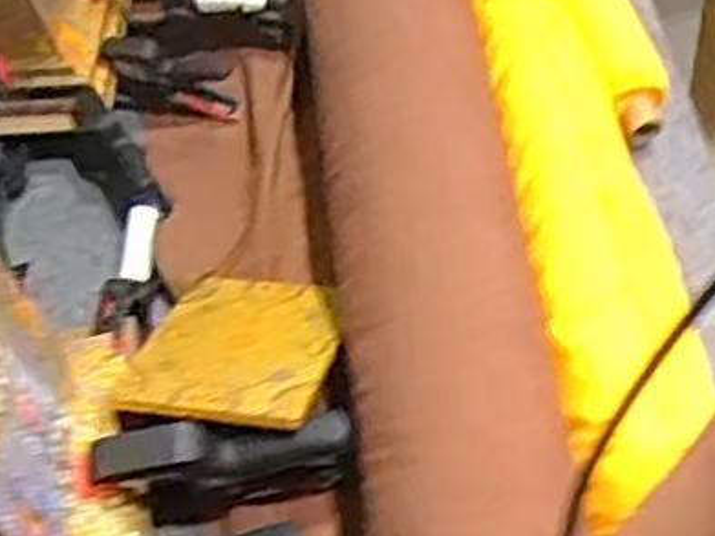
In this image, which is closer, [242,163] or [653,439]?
[653,439]

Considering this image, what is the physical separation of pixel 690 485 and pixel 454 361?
194 millimetres

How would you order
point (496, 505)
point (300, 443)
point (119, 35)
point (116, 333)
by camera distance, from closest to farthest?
point (496, 505)
point (300, 443)
point (116, 333)
point (119, 35)

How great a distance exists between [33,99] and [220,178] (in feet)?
0.53

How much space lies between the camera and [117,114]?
36.20 inches

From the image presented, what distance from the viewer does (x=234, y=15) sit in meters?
0.93

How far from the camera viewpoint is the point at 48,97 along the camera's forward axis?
0.91 metres

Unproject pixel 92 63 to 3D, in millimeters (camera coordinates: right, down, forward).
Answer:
(-207, -160, 903)

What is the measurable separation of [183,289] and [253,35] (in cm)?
23.3

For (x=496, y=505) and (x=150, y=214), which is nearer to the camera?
(x=496, y=505)

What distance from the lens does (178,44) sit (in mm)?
925

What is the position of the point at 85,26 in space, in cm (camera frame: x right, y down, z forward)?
(-21.1, -18.7, 89.7)

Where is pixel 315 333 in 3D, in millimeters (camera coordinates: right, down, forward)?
(-29, 45, 778)

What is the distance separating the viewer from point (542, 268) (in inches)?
29.59

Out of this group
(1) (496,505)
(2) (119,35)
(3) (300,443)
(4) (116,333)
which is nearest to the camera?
(1) (496,505)

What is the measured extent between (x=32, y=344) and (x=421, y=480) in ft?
0.80

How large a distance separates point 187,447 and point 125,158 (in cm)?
27.6

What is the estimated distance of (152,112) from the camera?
0.93m

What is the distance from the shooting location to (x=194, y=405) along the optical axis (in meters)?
0.71

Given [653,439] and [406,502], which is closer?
[406,502]

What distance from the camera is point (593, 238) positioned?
2.532 ft

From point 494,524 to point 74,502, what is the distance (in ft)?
0.82

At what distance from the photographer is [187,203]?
0.94 meters
